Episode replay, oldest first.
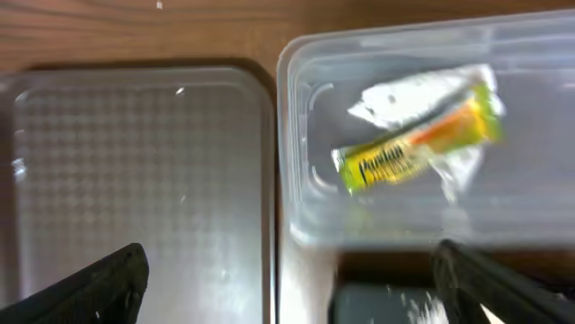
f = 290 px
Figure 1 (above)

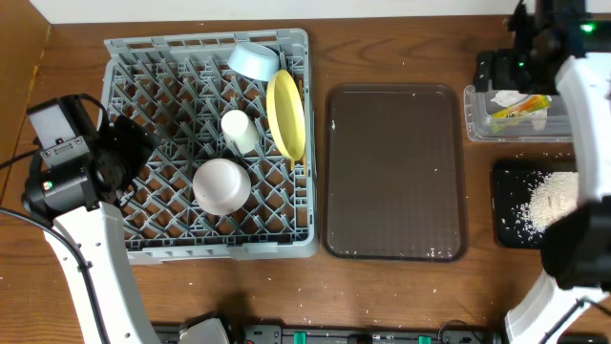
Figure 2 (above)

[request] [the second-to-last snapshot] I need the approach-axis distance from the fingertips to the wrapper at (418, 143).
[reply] 6.5in
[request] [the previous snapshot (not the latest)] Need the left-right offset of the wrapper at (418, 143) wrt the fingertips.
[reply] Right 4.5in
